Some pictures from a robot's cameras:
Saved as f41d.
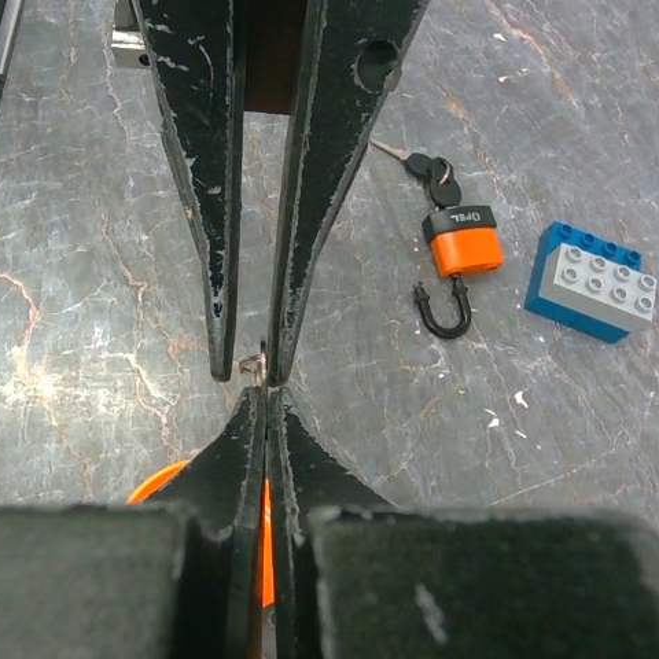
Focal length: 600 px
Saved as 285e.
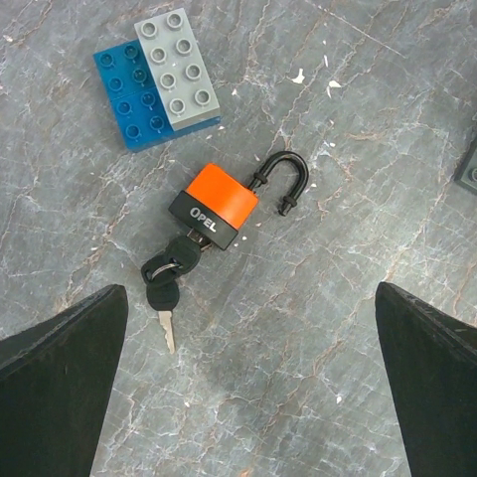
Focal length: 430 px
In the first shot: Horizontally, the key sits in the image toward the right.
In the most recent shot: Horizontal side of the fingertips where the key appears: left
